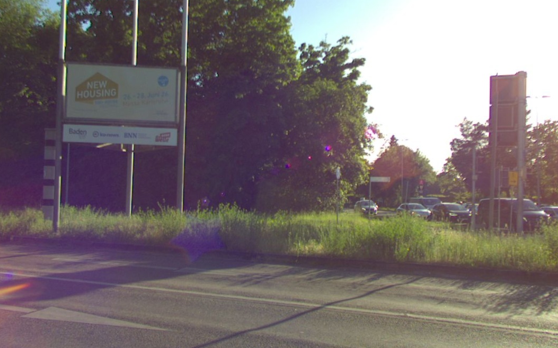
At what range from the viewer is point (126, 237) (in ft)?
39.9

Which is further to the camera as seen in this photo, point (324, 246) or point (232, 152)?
point (232, 152)

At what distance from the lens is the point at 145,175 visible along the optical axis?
31906 millimetres

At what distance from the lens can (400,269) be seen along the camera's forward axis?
9666mm

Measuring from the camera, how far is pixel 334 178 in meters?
34.0

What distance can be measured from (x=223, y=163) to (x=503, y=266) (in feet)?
83.4

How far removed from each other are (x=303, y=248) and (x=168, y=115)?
18.6 feet

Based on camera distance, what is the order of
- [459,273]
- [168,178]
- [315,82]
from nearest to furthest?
[459,273]
[168,178]
[315,82]

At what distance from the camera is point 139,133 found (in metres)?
13.9

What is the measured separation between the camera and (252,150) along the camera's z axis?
3430 cm

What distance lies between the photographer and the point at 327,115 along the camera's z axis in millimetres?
34455

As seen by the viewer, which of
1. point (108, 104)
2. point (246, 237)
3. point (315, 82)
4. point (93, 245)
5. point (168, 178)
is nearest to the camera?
point (246, 237)

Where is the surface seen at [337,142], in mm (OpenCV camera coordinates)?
(3820, -2075, 35454)

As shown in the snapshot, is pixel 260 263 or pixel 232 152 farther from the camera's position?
pixel 232 152

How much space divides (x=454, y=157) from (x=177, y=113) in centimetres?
6632

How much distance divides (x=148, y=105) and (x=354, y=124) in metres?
21.2

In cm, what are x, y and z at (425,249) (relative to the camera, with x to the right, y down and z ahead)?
(277, 141, 1036)

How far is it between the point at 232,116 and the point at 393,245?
2325 cm

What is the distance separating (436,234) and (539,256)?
219 centimetres

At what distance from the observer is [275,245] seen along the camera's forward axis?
36.9 feet

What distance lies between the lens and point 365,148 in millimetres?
36205

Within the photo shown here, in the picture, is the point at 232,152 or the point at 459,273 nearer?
the point at 459,273

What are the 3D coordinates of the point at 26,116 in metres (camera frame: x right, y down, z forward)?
(-19.01, -4.21, 38.39)
